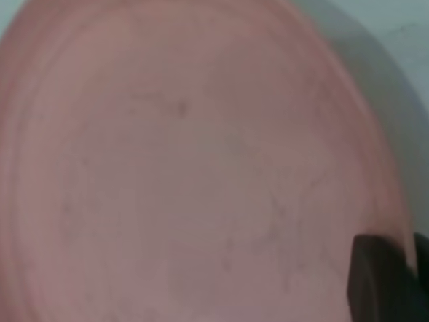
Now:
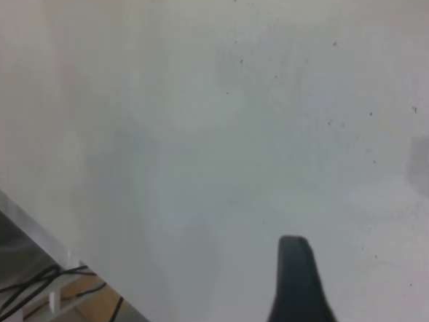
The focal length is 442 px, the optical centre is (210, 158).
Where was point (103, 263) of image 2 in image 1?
out of view
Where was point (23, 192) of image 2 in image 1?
out of view
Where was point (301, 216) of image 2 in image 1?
out of view
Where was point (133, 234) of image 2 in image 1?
out of view
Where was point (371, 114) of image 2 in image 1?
out of view
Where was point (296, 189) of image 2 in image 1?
out of view
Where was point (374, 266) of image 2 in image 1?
out of view
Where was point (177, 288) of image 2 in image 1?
out of view
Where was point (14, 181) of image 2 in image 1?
out of view
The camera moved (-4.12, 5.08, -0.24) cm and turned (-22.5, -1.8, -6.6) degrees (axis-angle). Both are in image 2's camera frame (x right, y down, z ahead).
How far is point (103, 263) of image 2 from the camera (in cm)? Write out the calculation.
Match in image 1: out of view, so can't triangulate
Depth by eye ~ 36.7 cm
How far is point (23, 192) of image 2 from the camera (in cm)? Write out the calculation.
Match in image 1: out of view, so can't triangulate
Depth by eye ~ 42.3 cm
